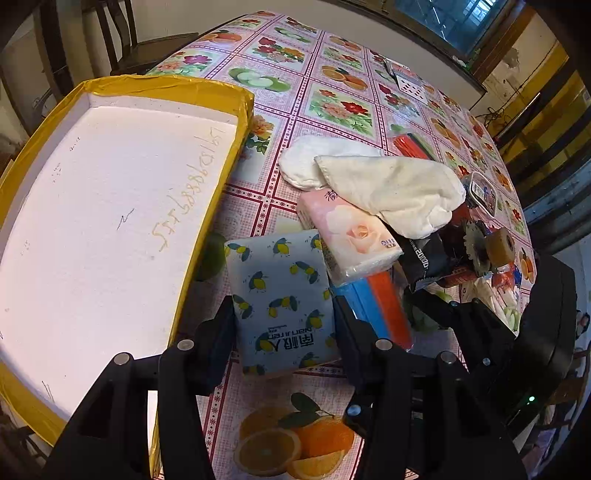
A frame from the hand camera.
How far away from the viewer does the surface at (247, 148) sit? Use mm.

206

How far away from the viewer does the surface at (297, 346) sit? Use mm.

101

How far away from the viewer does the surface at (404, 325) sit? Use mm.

146

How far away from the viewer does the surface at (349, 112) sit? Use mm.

272

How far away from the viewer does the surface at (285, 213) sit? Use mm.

189

